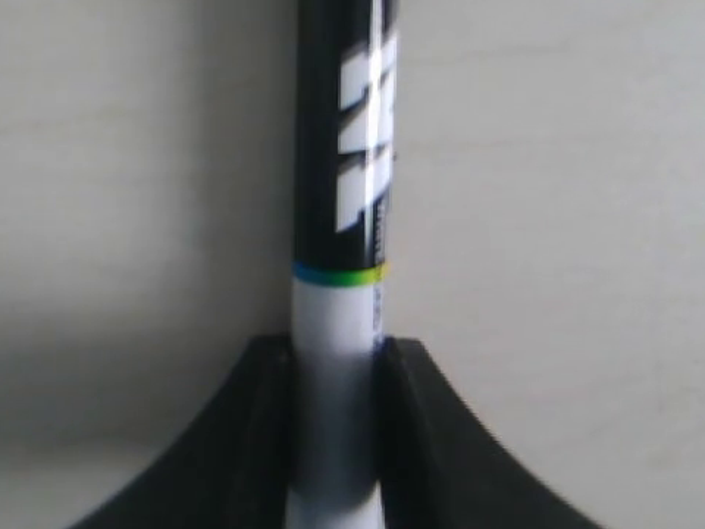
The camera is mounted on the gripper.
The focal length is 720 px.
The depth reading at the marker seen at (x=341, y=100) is 95 millimetres.
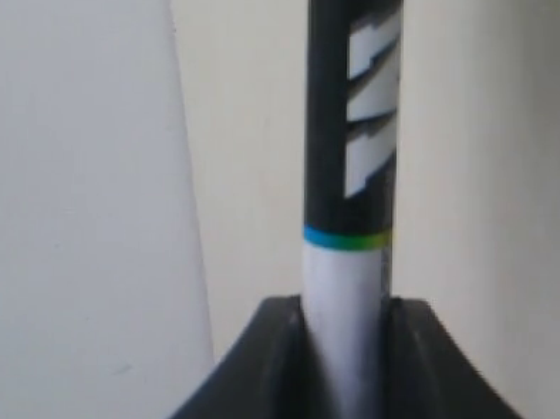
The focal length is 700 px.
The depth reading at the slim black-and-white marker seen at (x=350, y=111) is 92 millimetres.
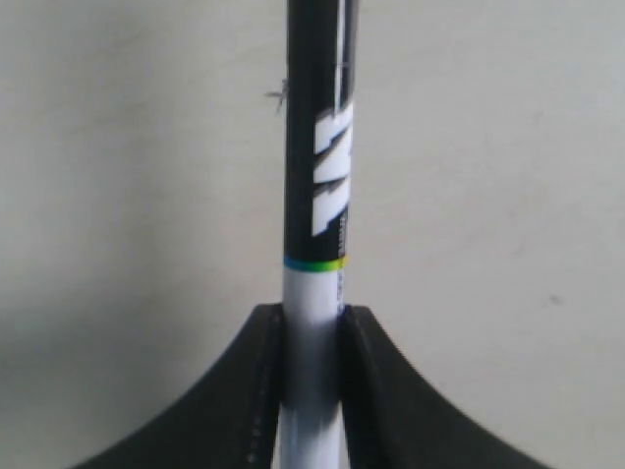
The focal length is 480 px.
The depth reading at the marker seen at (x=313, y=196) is 94 millimetres.
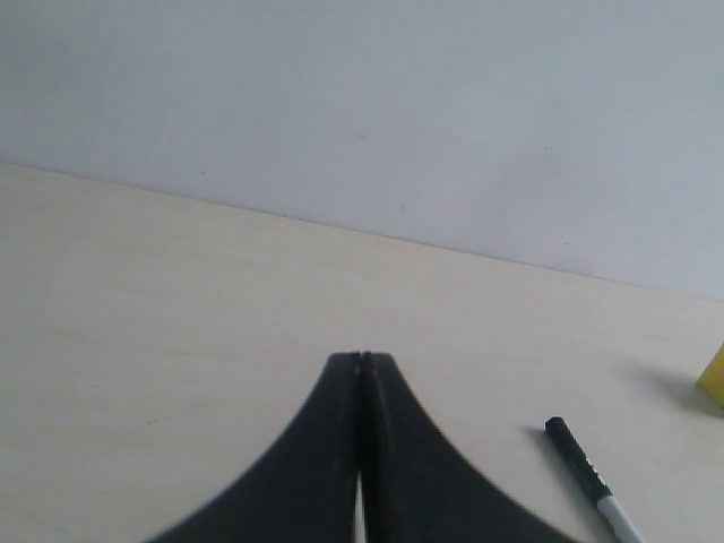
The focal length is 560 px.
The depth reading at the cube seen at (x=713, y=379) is 583 millimetres.
